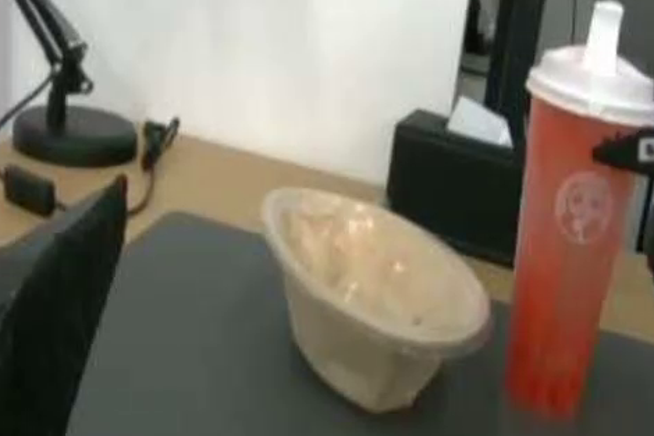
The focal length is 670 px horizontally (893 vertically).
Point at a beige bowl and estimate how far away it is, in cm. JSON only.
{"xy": [354, 247], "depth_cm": 57.1}
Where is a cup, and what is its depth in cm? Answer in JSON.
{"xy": [590, 98], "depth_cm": 42.7}
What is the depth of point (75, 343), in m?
0.11
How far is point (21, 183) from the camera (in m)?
0.65
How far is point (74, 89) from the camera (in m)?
0.82
